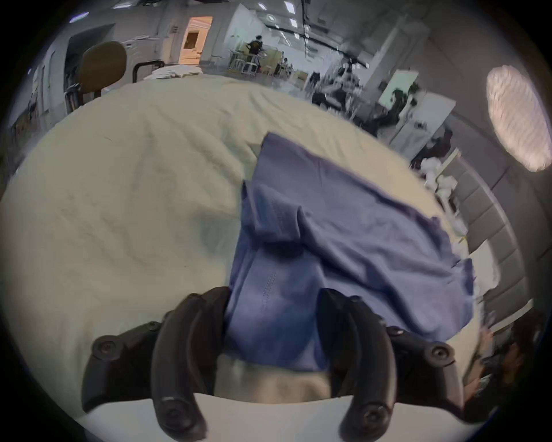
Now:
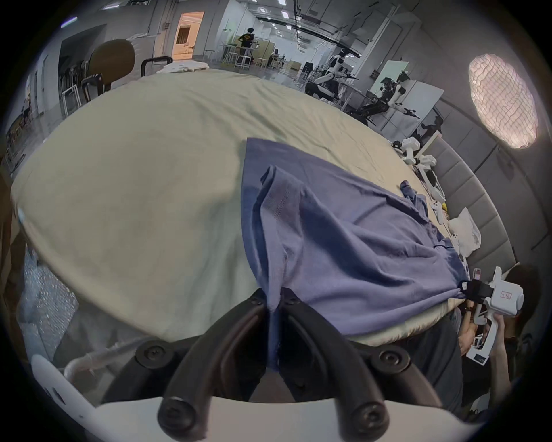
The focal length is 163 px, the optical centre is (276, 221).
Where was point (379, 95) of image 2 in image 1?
[388, 107]
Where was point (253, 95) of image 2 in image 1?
[238, 108]
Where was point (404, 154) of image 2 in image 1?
[423, 177]
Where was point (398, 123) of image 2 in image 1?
[408, 136]
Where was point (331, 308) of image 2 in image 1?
out of view
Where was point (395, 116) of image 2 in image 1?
[404, 129]
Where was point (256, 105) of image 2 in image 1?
[235, 125]
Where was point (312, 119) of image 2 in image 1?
[323, 145]
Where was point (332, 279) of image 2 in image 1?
out of view
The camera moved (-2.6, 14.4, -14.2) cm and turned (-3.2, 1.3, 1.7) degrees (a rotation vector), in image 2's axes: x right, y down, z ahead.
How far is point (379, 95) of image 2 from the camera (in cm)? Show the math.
Match in image 1: (388, 107)
Lens distortion: too large to triangulate
Depth ≈ 191.2 cm
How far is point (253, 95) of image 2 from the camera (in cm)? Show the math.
Match in image 1: (238, 108)
Lens distortion: too large to triangulate
Depth ≈ 43.2 cm
